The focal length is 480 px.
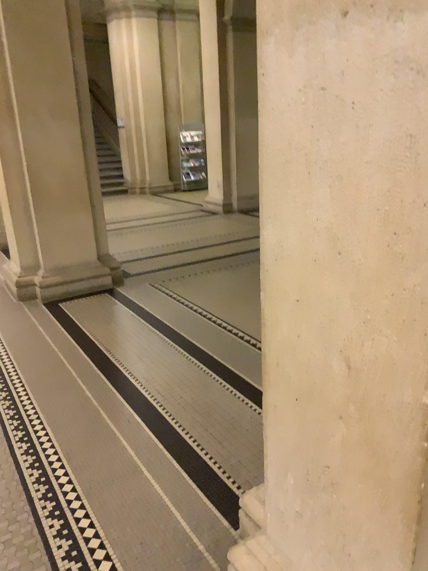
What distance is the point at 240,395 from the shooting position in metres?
2.87

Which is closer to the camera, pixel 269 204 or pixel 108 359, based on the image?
pixel 269 204

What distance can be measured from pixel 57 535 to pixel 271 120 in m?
1.80

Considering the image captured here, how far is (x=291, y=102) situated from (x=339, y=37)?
171mm

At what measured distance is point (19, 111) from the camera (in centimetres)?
421

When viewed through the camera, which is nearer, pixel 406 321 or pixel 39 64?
pixel 406 321

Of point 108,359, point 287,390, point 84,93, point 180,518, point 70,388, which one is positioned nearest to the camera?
point 287,390

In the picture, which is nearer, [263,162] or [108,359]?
[263,162]

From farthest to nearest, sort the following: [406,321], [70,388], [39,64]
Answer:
[39,64] → [70,388] → [406,321]

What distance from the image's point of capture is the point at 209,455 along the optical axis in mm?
2357

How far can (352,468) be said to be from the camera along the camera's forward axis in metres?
1.12

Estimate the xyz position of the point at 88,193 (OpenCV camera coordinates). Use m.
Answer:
(-1.25, -0.91, 4.72)

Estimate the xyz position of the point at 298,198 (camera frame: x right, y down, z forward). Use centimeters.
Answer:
(19, -20, 109)

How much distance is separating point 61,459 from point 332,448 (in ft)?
5.42

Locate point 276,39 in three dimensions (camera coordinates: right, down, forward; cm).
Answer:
(14, -54, 104)

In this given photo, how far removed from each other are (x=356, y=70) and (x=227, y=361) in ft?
8.45

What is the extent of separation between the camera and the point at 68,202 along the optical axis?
15.2ft

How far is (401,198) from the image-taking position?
0.85 m

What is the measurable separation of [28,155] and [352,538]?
4.18 m

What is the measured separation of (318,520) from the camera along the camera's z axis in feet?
4.21

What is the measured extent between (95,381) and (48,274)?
194cm

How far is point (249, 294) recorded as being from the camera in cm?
441

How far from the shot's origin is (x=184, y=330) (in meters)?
3.80
